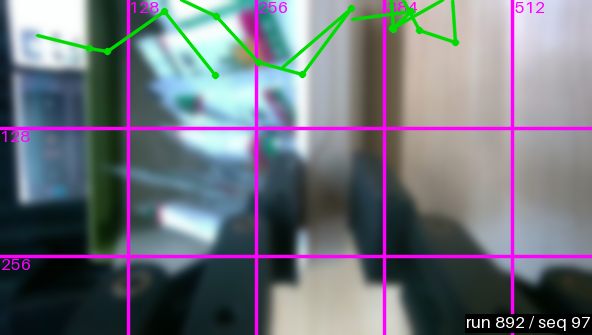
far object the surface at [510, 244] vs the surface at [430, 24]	surface at [430, 24]
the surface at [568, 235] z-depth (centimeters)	8.7
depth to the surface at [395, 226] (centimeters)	7.3
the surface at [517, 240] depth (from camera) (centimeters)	9.9
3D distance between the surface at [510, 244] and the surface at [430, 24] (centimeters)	9.0
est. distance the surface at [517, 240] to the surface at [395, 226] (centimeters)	5.6
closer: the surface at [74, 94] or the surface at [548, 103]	surface at [548, 103]
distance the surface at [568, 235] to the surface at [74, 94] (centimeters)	173.2
